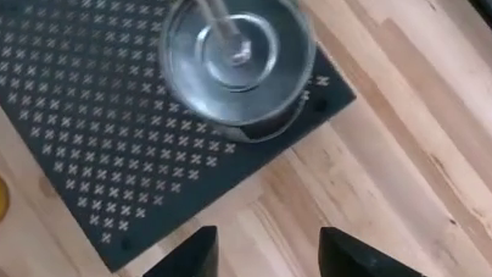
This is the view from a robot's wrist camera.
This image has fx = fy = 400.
how much sideways and how much vertical for the gripper to target the silver candle stick holder at [236, 62]
In millimeters, please.
About 11 mm left and 38 mm up.
how far forward must the claw go to be level with the silver candle stick holder at [236, 62]
In millimeters, please.
105 mm along the approach axis.
